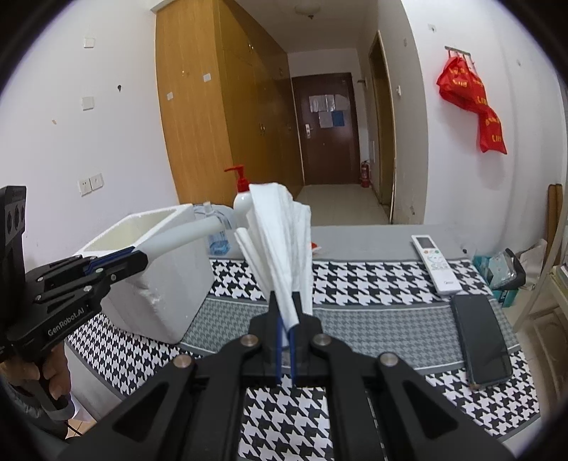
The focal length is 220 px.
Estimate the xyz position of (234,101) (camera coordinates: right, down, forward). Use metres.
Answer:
(-0.374, -1.046, 1.349)

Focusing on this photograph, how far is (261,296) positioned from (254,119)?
1.833m

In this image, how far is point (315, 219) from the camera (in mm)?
2491

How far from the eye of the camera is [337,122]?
323.0 cm

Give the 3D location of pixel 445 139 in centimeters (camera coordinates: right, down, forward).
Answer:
(93.2, -59.0, 89.5)

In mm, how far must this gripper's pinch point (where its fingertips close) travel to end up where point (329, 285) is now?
243

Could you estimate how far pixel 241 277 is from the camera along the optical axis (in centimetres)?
41.6

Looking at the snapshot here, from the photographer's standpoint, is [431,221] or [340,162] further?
[340,162]

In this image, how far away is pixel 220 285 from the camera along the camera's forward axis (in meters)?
0.397

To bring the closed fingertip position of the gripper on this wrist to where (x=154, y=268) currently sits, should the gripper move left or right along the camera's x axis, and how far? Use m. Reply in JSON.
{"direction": "left", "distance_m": 0.168}

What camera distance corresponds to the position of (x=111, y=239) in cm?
30.9

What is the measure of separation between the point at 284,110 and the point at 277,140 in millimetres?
710

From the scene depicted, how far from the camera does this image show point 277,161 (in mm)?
2383

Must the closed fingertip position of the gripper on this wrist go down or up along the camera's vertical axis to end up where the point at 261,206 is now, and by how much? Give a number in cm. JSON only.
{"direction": "up", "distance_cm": 6.0}

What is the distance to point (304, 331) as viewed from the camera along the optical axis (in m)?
0.087

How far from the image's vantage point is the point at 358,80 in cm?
273.8

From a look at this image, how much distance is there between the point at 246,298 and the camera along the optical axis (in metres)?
0.359

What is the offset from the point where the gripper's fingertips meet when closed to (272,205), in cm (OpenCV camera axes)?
(-0.9, -6.0, 1.6)

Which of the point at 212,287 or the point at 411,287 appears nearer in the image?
the point at 411,287

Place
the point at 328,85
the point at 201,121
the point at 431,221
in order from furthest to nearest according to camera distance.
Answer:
the point at 328,85, the point at 201,121, the point at 431,221

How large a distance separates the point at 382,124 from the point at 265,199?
2714 mm

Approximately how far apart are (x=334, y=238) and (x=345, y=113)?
351.7cm

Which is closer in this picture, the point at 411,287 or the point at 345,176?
the point at 411,287

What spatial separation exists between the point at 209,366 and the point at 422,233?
0.541 m

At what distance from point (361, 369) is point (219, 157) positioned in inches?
62.19

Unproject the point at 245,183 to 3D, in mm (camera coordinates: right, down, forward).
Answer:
(-74, -111, 403)

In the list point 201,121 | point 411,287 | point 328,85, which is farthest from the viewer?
point 328,85
